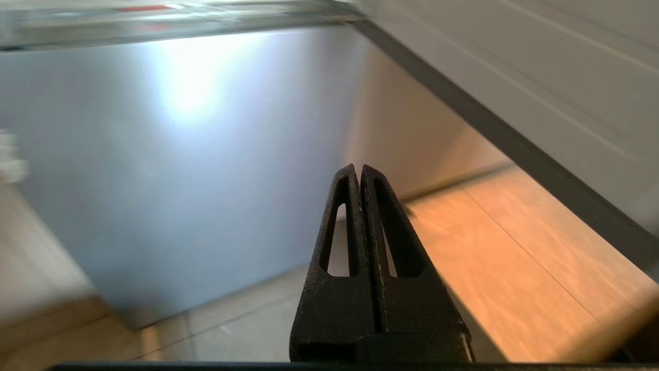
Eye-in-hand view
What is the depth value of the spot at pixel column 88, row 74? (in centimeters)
About 45.8 centimeters.
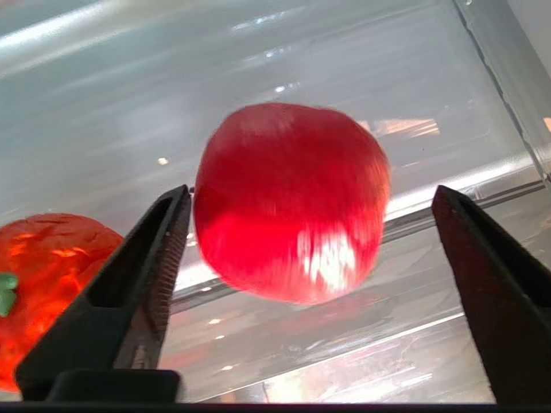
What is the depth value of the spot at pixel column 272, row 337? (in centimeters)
About 24.2 centimeters.
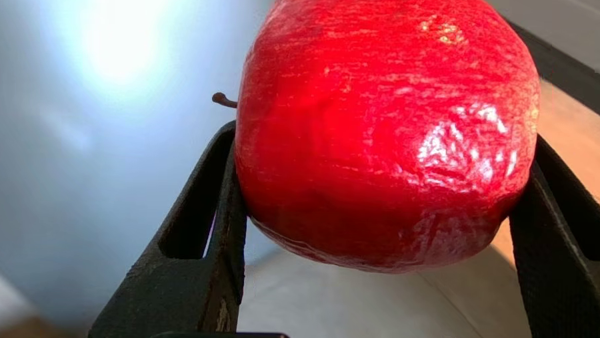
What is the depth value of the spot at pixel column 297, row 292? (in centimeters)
About 111.1 centimeters.
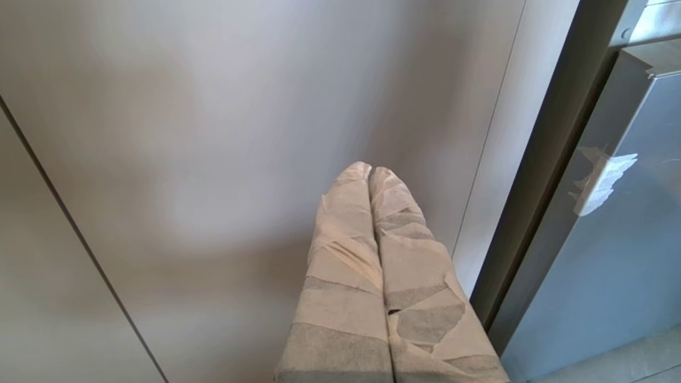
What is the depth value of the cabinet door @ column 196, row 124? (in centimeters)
About 41.4 centimeters.
